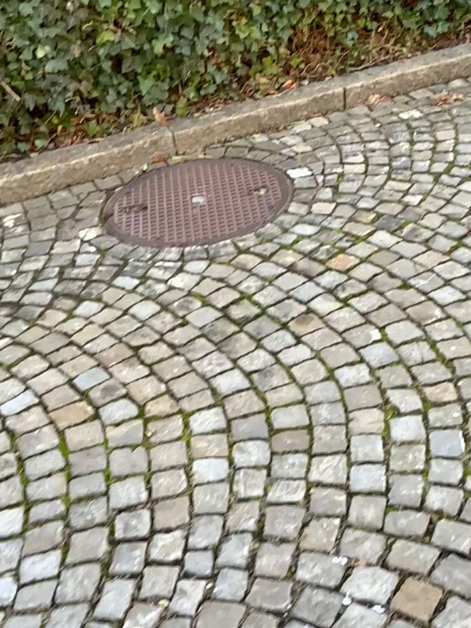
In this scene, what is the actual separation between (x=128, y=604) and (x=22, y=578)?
0.28m

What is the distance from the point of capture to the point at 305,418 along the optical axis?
2.34 meters

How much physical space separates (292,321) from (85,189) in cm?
140

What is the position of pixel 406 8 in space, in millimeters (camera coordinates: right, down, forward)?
(813, -1448, 4258)

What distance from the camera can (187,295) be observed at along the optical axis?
2932 millimetres

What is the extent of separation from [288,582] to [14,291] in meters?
1.65

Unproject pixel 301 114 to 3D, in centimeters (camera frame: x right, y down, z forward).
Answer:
(30, -90, 406)

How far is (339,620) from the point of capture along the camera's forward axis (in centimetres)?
178

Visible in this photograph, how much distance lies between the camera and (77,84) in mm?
3867

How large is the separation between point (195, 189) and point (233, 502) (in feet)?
5.78

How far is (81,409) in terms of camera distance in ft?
8.18

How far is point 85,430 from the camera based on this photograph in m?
2.42

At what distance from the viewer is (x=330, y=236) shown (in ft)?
10.4

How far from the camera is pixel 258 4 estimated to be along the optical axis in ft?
13.1

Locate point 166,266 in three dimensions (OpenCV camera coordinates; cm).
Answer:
(-24, -16, 311)

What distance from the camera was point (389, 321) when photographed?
8.76ft
